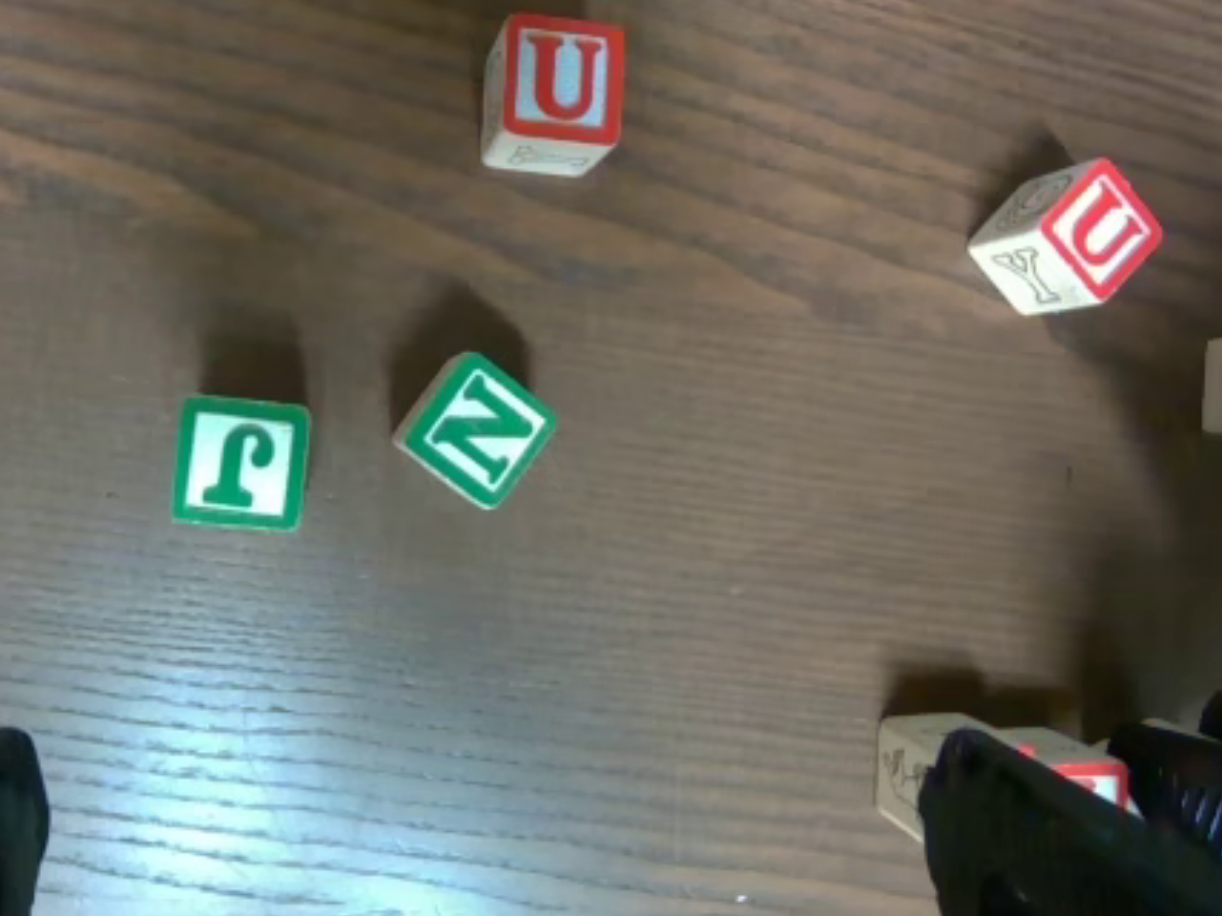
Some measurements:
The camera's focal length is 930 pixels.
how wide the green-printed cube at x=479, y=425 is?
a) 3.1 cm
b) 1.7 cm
a
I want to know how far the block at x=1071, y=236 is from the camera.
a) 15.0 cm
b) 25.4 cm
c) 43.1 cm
b
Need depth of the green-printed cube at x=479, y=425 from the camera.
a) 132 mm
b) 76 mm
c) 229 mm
c
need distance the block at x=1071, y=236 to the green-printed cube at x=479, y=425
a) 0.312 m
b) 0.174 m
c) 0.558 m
b
